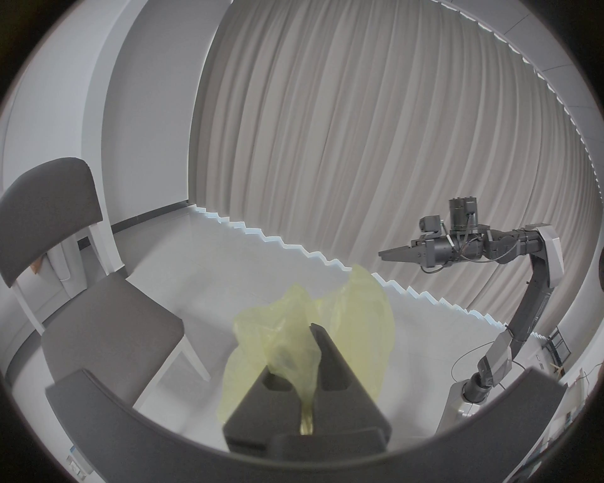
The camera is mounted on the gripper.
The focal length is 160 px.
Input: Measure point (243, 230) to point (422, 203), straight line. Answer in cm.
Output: 164
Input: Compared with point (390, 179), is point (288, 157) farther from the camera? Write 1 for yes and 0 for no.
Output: 1
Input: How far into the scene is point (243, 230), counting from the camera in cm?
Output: 165
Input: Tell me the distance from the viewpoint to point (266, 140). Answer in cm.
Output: 126
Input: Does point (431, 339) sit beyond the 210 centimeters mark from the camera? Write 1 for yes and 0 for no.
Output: 0
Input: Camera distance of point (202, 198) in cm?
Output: 171
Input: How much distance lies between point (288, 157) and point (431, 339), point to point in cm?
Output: 180
